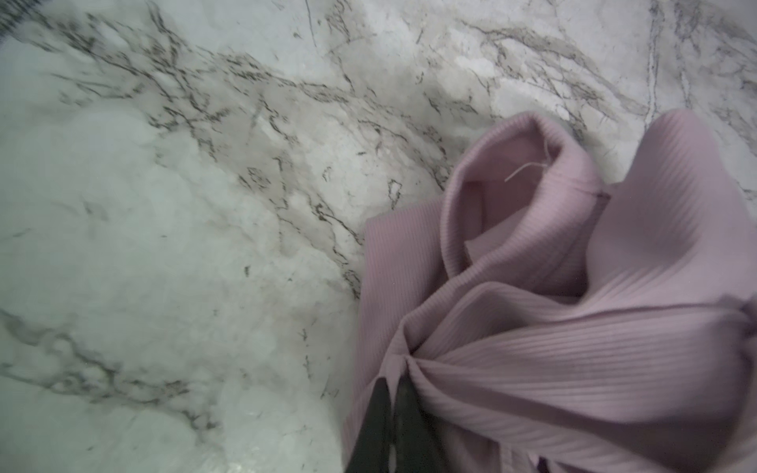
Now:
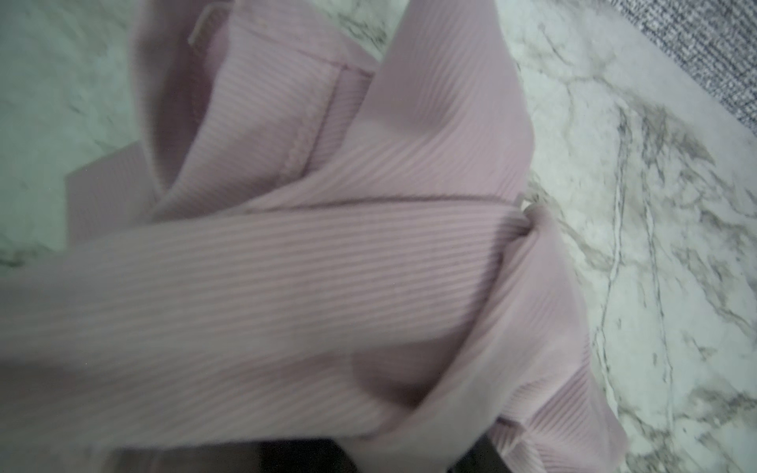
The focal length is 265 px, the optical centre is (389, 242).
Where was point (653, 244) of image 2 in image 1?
[689, 101]
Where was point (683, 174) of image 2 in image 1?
[720, 49]
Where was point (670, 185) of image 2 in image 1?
[706, 57]
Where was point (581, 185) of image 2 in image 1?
[614, 50]
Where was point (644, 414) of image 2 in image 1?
hidden
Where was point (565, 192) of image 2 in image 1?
[599, 54]
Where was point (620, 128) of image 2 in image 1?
[651, 10]
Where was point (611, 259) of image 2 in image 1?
[646, 108]
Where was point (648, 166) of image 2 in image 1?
[682, 40]
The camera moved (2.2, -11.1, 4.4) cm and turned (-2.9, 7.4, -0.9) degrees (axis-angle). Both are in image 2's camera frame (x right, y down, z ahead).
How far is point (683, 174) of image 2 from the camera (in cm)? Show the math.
Match in image 1: (720, 49)
Lens distortion: small, but non-square pixels can throw off triangulation
Depth ≈ 20.5 cm
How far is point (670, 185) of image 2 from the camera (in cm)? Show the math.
Match in image 1: (706, 57)
Lens distortion: small, but non-square pixels can throw off triangulation
Depth ≈ 19.8 cm
